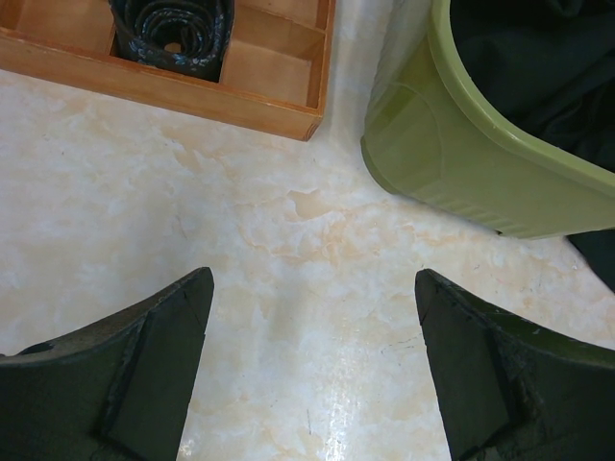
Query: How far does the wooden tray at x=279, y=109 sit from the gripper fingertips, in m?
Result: 0.207
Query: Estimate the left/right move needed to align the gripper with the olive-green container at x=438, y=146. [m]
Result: right: 0.088
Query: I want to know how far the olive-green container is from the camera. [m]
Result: 0.268
